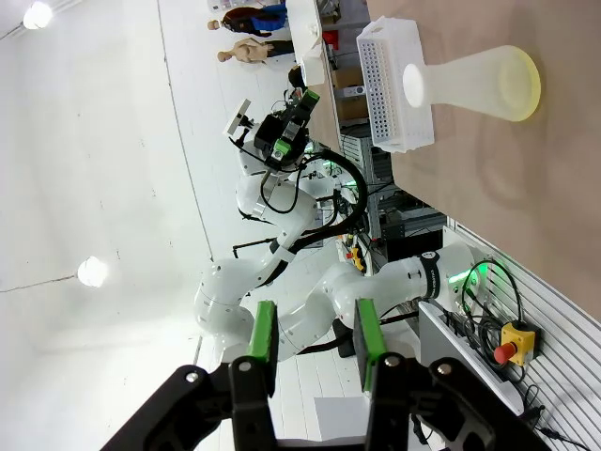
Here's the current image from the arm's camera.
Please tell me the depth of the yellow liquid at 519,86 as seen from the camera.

It's 35.2 centimetres away.

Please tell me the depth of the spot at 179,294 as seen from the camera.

It's 426.0 centimetres away.

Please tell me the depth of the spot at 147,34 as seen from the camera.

It's 352.8 centimetres away.

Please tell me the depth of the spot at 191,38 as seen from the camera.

It's 367.3 centimetres away.

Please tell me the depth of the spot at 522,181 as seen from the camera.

It's 41.2 centimetres away.

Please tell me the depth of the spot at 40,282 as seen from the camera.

It's 377.8 centimetres away.

